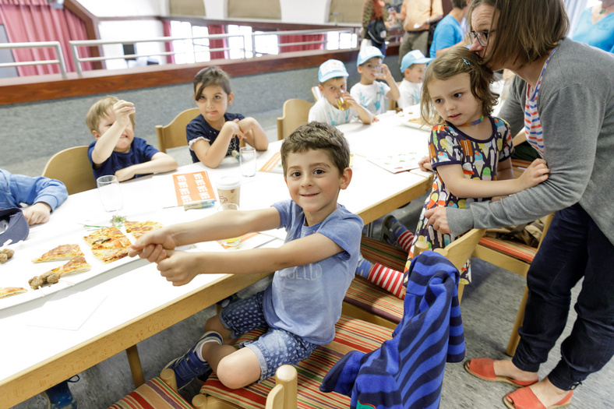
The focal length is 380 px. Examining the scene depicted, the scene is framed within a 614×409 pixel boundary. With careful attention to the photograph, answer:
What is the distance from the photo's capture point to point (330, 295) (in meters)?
1.10

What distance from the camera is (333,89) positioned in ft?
8.34

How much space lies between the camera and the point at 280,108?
206 inches

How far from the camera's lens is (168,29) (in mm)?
11102

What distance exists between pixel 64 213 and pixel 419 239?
140 centimetres

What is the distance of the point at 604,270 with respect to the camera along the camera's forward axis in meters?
1.20

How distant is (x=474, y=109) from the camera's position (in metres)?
1.35

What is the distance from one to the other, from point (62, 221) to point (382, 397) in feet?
4.20

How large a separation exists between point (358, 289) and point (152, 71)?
3472 mm

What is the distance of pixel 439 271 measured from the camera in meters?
0.75

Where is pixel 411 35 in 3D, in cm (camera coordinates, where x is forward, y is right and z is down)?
(516, 143, -231)

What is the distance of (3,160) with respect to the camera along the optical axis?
10.8ft

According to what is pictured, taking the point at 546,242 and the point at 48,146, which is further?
the point at 48,146

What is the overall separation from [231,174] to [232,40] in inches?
410

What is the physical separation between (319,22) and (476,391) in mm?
7853

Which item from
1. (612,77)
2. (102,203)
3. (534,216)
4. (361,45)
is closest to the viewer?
(612,77)

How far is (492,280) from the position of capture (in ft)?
7.62

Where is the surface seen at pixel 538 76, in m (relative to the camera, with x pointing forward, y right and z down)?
(1.12, 0.69, -0.38)

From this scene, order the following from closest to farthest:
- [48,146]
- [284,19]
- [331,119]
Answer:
[331,119]
[48,146]
[284,19]

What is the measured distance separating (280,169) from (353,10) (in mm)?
7020

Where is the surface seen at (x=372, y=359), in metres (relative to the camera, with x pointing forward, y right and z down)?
(0.67, 0.12, 0.28)

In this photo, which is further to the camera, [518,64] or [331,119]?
[331,119]

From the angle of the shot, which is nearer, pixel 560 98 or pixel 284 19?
pixel 560 98
